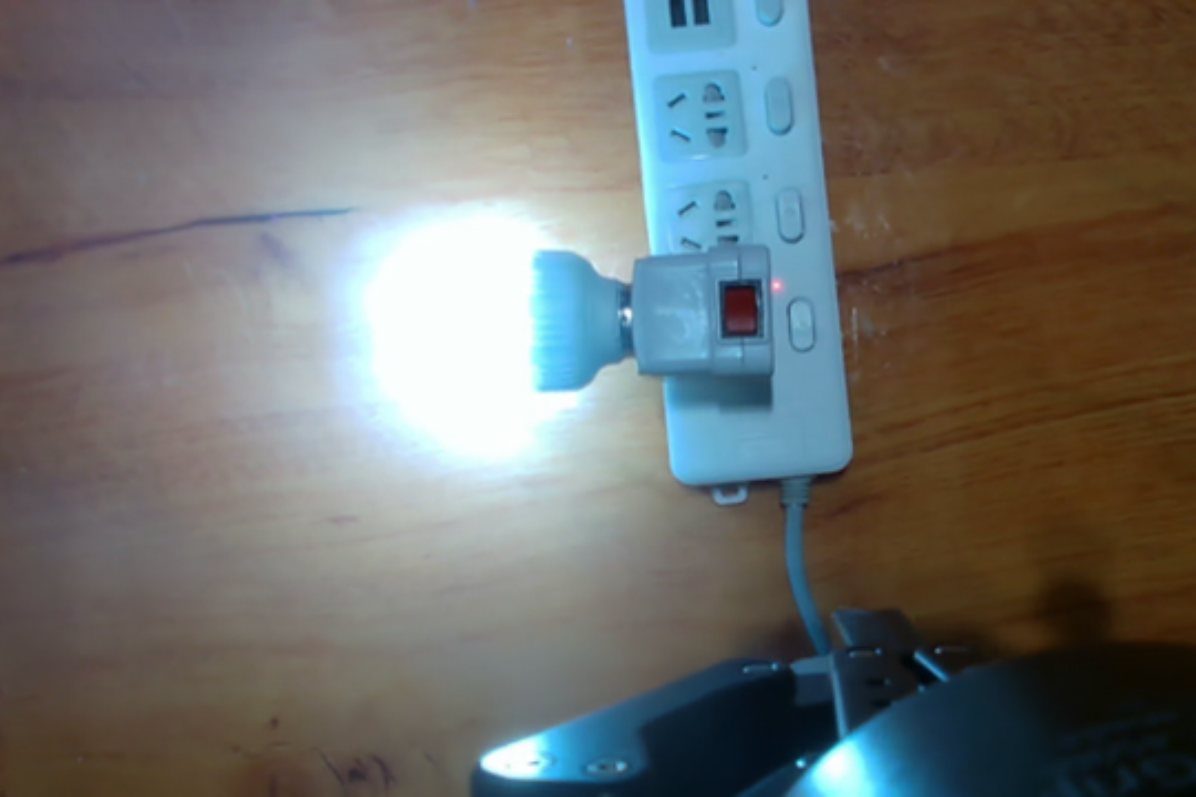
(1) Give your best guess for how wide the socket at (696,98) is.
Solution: 3.2 cm
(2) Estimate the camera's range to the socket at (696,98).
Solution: 38.3 cm
